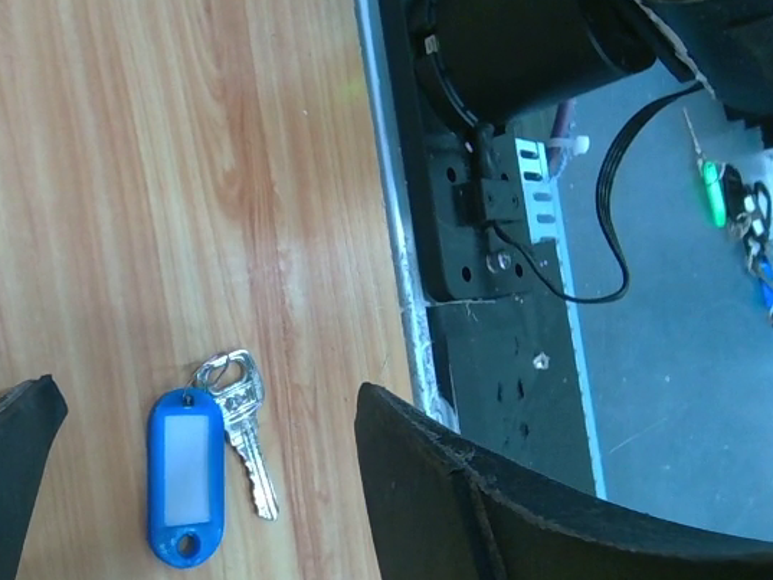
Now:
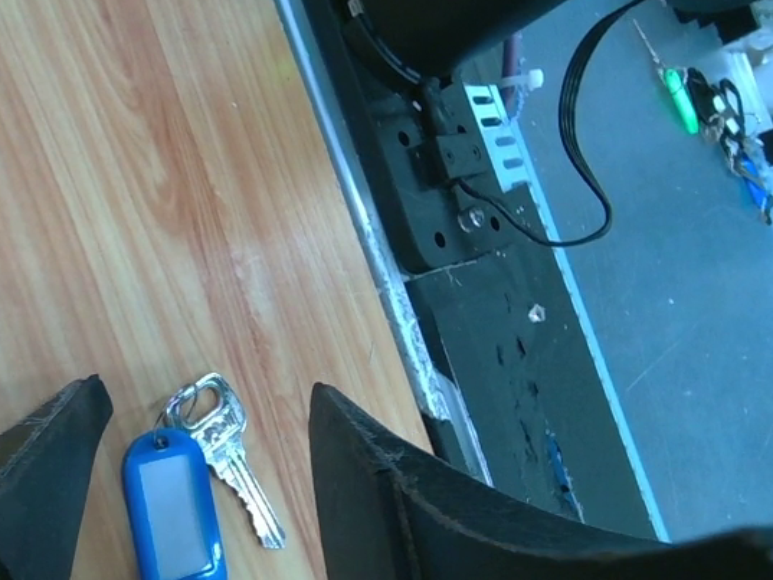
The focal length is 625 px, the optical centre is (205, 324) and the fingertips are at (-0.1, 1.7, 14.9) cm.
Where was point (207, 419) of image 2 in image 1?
[230, 389]
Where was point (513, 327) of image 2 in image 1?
[517, 369]
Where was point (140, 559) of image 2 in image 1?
[150, 501]
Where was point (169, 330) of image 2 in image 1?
[211, 302]
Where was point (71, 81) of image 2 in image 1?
[167, 61]
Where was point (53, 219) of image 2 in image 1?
[131, 181]
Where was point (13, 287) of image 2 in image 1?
[86, 234]
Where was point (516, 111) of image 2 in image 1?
[557, 171]
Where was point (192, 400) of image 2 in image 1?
[220, 370]
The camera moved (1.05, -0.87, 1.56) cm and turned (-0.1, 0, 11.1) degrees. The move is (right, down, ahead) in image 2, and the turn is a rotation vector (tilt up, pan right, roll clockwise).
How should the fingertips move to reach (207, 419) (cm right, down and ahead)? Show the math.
In image 1: (230, 389)
Lens distortion: small
Without the rotation = (230, 389) rotated by (0.1, 0, -11.1) degrees = (242, 382)
Shift in y = 382 − 419 = -37 px
Pixels from centre = 382 − 324 = 58 px
Depth = (focal length × move down − pixels from centre × move ahead) ÷ shift = (625 × (-0.87) − 58 × 1.56) ÷ (-37) = (-543.75 − 90.48) ÷ (-37) = -634.23 ÷ (-37) = 17.1 cm
Right of the camera = (x − centre x) × depth ÷ focal length = (207 − 205) × 17.1 ÷ 625 = 0.1 cm
Down from the camera = (y − centre y) × depth ÷ focal length = (419 − 324) × 17.1 ÷ 625 = 2.6 cm
Offset = (right, down, depth) − fingertips = (0.1, 2.6, 17.1) − (-0.1, 1.7, 14.9) = (0.2, 0.9, 2.2) cm
Would closing now pinch that exact spot? no
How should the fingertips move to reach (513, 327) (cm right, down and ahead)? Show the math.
In image 1: (517, 369)
Lens distortion: small
Without the rotation = (517, 369) rotated by (0.1, 0, -11.1) degrees = (520, 307)
Shift in y = 307 − 327 = -20 px
Pixels from centre = 307 − 324 = -17 px
Depth = (focal length × move down − pixels from centre × move ahead) ÷ shift = (625 × (-0.87) − (-17) × 1.56) ÷ (-20) = (-543.75 − (-26.52)) ÷ (-20) = -517.23 ÷ (-20) = 25.9 cm
Right of the camera = (x − centre x) × depth ÷ focal length = (513 − 205) × 25.9 ÷ 625 = 12.8 cm
Down from the camera = (y − centre y) × depth ÷ focal length = (327 − 324) × 25.9 ÷ 625 = 0.1 cm
Offset = (right, down, depth) − fingertips = (12.8, 0.1, 25.9) − (-0.1, 1.7, 14.9) = (12.9, -1.6, 11.0) cm
Would closing now pinch that exact spot? no
